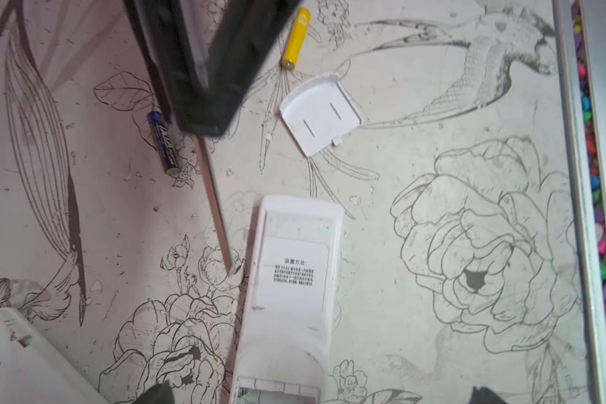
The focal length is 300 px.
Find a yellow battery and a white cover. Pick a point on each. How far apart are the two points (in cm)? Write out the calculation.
Yellow battery: at (296, 37), depth: about 22.2 cm
White cover: at (320, 111), depth: about 22.0 cm
Difference across the image: about 5.4 cm
Depth difference = 22.2 - 22.0 = 0.2 cm
Distance = sqrt(difference across the image^2 + depth difference^2) = sqrt(5.4^2 + 0.2^2) = 5.4 cm
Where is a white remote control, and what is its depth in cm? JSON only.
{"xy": [287, 296], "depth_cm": 18.7}
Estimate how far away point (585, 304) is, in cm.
20.5
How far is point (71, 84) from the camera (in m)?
0.222
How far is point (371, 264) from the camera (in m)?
0.206
